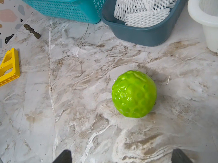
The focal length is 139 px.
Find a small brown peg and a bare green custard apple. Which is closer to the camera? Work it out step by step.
Small brown peg: pixel (32, 31), depth ≈ 45.4 cm
Bare green custard apple: pixel (133, 94), depth ≈ 20.1 cm
Depths: 20.1 < 45.4
Closer to the camera: bare green custard apple
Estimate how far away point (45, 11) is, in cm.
46.7
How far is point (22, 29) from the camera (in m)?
0.545
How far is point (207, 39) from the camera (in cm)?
22.1
